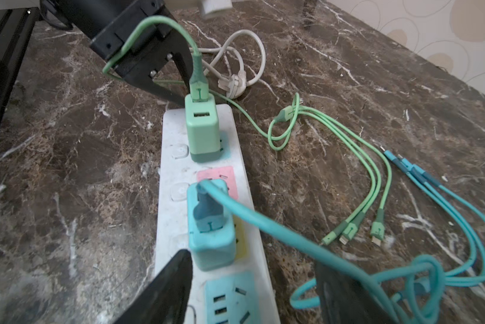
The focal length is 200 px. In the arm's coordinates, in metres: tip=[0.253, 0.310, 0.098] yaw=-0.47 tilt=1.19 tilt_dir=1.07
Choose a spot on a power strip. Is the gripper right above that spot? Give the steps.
Power strip: pixel (181, 171)
Going straight down, the gripper lands at: (247, 281)
Gap right in the image: about -0.062 m
Gap up in the image: about 0.078 m
Image right, in the arm's axes = (cos(yaw), sin(yaw)) = (cos(-0.47), sin(-0.47)) = (0.892, -0.453)
Image up, in the arm's axes = (-sin(yaw), cos(yaw)) = (0.453, 0.892)
Move = gap right * image right + gap up * image up = -0.062 * (0.892, -0.453) + 0.078 * (0.453, 0.892) = (-0.020, 0.098) m
Goal = tip + move = (0.253, 0.310) + (-0.020, 0.098) = (0.233, 0.408) m
Distance to move = sqrt((-0.020)^2 + 0.098^2) = 0.100 m
Lined up (within 0.02 m)? 0.100 >= 0.02, so no
